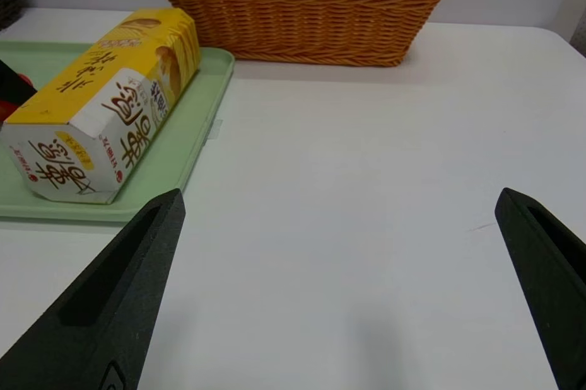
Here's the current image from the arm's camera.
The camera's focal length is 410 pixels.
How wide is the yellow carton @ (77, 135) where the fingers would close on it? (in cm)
7.4 centimetres or so.
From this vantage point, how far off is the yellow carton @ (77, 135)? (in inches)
9.1 inches.
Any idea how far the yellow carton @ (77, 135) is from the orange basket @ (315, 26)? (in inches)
Close to 10.6 inches.
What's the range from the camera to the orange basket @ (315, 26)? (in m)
I'd estimate 0.407 metres.
